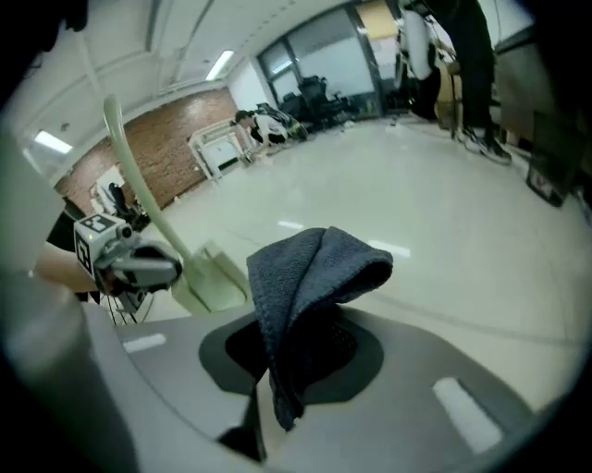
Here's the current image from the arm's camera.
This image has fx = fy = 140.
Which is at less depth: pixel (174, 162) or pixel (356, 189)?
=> pixel (356, 189)
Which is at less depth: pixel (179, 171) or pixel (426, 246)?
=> pixel (426, 246)
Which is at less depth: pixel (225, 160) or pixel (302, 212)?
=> pixel (302, 212)
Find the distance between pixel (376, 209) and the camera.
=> 28.5 centimeters
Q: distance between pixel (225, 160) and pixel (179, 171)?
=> 121.8 centimeters
